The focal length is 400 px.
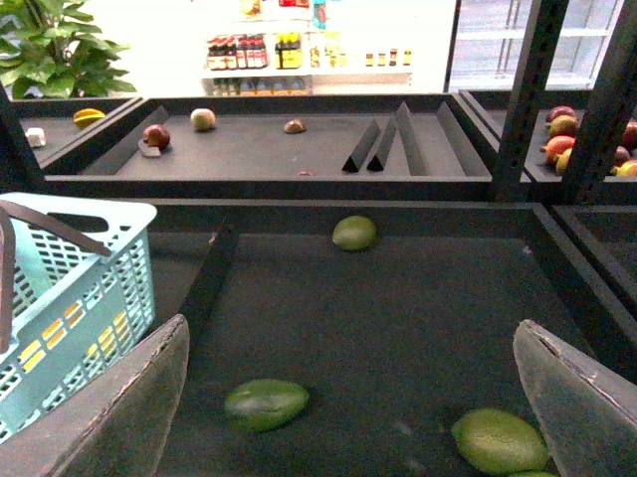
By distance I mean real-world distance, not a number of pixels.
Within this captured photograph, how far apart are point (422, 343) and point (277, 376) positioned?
0.221 m

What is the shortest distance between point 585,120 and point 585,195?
0.153 meters

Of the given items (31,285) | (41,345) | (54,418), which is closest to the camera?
(54,418)

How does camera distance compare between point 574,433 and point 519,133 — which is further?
point 519,133

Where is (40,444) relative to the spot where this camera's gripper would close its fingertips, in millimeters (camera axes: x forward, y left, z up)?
(-41, 50, -8)

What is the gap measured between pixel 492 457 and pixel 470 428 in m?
0.034

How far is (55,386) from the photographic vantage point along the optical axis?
406 mm

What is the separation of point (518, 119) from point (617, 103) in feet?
0.510

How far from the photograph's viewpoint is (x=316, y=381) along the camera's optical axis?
0.538m

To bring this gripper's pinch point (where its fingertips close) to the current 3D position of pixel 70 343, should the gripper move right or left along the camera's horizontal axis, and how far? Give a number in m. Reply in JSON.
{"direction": "left", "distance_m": 0.272}

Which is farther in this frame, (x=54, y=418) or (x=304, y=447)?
(x=304, y=447)

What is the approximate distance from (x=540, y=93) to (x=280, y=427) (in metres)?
0.703

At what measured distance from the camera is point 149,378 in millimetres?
78

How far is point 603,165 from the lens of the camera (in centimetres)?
76.2

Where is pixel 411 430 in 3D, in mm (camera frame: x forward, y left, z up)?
(475, -112, -226)

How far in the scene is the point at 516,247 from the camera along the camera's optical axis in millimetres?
796

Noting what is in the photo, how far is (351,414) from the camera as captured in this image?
19.48 inches

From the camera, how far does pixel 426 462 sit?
1.442 ft

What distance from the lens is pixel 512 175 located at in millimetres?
803

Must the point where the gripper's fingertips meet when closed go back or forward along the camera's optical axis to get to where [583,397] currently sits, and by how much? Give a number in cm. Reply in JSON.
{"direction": "back", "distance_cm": 2.4}

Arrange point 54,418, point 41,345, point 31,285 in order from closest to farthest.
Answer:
point 54,418, point 41,345, point 31,285

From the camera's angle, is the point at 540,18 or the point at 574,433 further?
the point at 540,18

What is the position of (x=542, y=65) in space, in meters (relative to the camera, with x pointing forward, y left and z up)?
(0.675, -0.385, 0.307)

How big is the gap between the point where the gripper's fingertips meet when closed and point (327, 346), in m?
0.515

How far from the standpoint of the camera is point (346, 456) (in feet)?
1.473

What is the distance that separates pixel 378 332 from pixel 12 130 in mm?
843

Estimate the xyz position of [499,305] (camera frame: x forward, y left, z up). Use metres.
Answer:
(0.659, -0.301, -0.104)
